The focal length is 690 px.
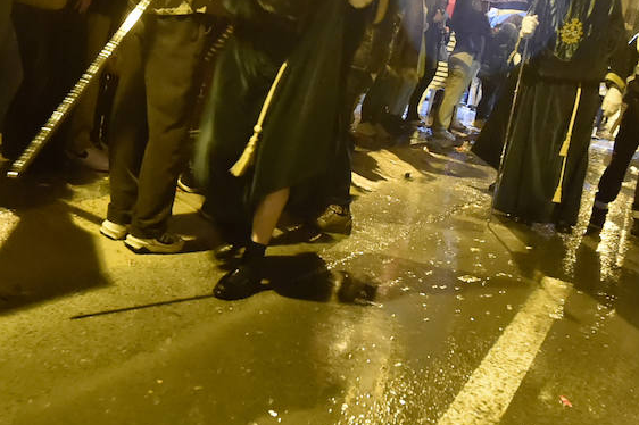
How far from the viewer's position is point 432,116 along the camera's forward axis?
10882mm

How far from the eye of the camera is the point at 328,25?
3.20 m

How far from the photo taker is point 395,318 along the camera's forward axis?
334 centimetres

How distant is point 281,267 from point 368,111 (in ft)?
15.5

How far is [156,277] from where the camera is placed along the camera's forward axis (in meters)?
3.53

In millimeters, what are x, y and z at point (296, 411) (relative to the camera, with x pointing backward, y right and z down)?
(-2435, -52, 660)

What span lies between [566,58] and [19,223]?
13.3 feet

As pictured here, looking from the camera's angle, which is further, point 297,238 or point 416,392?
point 297,238

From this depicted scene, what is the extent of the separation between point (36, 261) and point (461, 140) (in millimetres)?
8104

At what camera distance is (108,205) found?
4.34m

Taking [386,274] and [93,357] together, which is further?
[386,274]

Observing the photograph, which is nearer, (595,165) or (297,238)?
(297,238)

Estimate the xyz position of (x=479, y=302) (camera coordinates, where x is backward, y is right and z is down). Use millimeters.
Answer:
(-3726, 881, 496)

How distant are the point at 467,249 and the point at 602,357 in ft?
5.48

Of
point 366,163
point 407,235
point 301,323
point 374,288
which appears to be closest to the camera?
point 301,323

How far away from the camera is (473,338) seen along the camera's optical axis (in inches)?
127

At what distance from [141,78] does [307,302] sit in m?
1.45

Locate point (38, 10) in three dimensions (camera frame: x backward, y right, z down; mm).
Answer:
(-4748, -1634, -1247)

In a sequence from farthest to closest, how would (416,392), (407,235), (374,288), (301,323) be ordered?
(407,235), (374,288), (301,323), (416,392)

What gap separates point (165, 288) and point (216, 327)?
49cm

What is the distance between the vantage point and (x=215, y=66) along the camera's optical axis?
11.8ft

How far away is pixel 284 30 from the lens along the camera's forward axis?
3254 mm

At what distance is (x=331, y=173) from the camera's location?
3.75 metres
